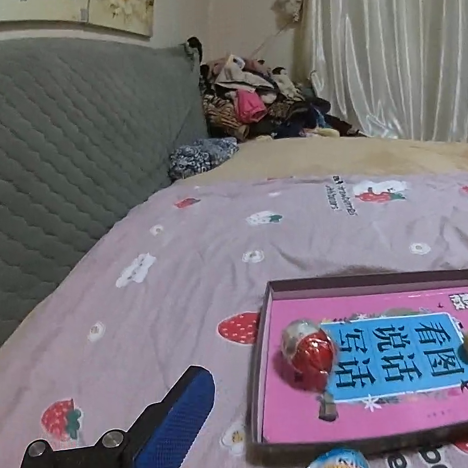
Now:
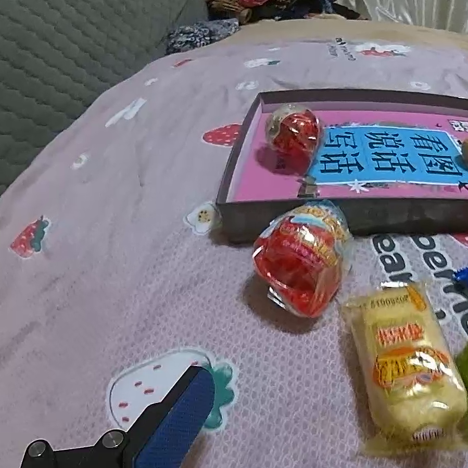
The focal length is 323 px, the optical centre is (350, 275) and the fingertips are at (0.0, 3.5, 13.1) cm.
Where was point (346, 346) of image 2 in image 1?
out of view
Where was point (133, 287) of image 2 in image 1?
out of view
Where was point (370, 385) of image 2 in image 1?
out of view
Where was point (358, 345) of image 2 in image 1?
out of view
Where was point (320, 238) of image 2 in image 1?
out of view
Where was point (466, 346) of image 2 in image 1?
out of view
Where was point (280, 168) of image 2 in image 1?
[298, 381]
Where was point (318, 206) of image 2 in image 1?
[344, 459]
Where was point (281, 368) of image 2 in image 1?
out of view
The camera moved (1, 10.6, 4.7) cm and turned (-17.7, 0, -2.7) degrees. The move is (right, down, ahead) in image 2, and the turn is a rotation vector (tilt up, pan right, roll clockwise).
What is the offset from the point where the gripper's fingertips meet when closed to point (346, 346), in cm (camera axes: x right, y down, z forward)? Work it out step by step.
In image 1: out of view, so can't triangulate
Depth by eye ≈ 17.4 cm
Right of the camera = (x − centre x) × depth / focal length = (346 − 350) × 17.4 / 323 = -0.2 cm
Down from the camera = (y − centre y) × depth / focal length = (346 − 275) × 17.4 / 323 = 3.8 cm
Offset = (right, down, depth) − fingertips = (-0.2, 3.8, 17.4) − (0.0, 3.5, 13.1) = (-0.2, 0.3, 4.3) cm
If I closed now, would that point be between the fingertips? no
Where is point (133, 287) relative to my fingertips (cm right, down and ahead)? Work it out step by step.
In image 1: out of view, so can't triangulate
Depth by eye ≈ 18.5 cm
Right of the camera ≈ -15.0 cm
Down from the camera ≈ 0.8 cm
Offset = (right, down, depth) − fingertips = (-15.0, 0.8, 18.5) − (0.0, 3.5, 13.1) = (-15.0, -2.7, 5.4) cm
If I closed now, would that point be between the fingertips? no
